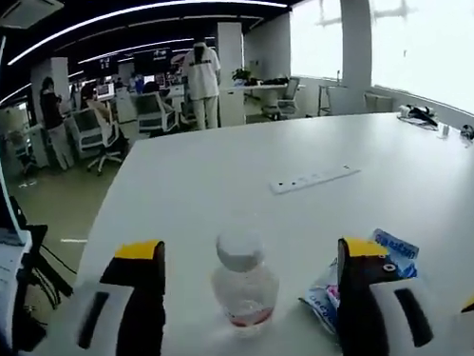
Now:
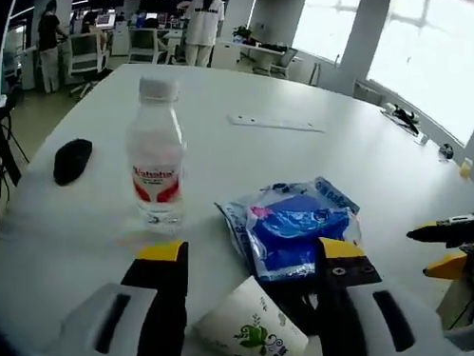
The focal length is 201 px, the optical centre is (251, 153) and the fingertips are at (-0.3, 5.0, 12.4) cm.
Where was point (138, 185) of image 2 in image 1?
[234, 320]
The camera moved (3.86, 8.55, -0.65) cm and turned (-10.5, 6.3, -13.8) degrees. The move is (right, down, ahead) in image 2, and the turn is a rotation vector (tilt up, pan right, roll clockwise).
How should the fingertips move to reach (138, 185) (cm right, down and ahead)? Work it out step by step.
In image 1: (234, 320)
Lens distortion: too large to triangulate
Estimated depth ≈ 15.8 cm
Right of the camera ≈ -10.2 cm
Down from the camera ≈ 2.8 cm
Offset = (right, down, depth) - fingertips = (-10.2, 2.8, 15.8) - (-0.3, 5.0, 12.4) = (-9.9, -2.2, 3.4) cm
Between the fingers? no
